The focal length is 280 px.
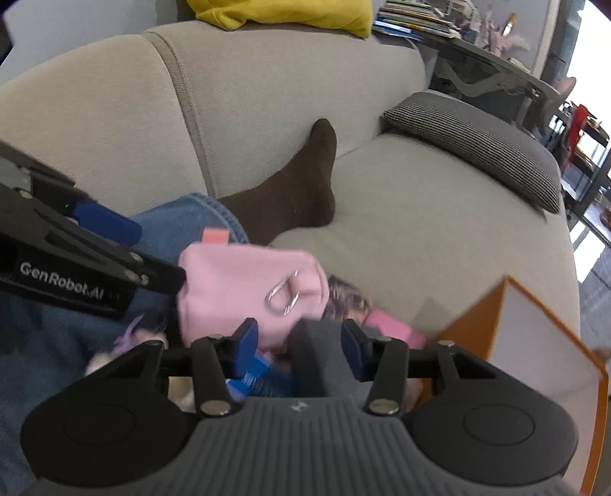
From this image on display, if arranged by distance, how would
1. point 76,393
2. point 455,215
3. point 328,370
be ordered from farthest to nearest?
point 455,215, point 328,370, point 76,393

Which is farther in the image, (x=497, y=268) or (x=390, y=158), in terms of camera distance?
(x=390, y=158)

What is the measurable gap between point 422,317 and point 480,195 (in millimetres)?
340

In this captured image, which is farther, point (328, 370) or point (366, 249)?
point (366, 249)

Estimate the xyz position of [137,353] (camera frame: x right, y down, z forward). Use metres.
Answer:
(-0.052, 0.031, 0.076)

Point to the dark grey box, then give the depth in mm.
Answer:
(316, 351), 169 mm

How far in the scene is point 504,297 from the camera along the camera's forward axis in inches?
6.80

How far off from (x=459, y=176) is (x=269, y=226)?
0.42 metres

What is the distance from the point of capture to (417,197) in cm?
42.5

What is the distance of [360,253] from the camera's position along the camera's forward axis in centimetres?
33.7

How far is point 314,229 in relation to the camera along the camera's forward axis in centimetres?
36.2

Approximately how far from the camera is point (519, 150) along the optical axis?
1.463ft

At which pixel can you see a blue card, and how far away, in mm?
(259, 378), 181 mm

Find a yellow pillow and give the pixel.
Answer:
[283, 15]

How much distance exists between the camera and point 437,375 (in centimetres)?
7.0

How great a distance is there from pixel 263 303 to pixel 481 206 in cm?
44.7

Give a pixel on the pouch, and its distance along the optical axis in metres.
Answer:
[248, 282], 0.210 metres

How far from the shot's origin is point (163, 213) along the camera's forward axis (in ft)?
0.81

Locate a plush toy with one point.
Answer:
[130, 343]

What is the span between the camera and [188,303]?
192 millimetres

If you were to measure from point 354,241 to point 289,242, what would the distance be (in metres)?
0.08

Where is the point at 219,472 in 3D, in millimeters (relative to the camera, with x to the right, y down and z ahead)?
(-13, 36, 36)
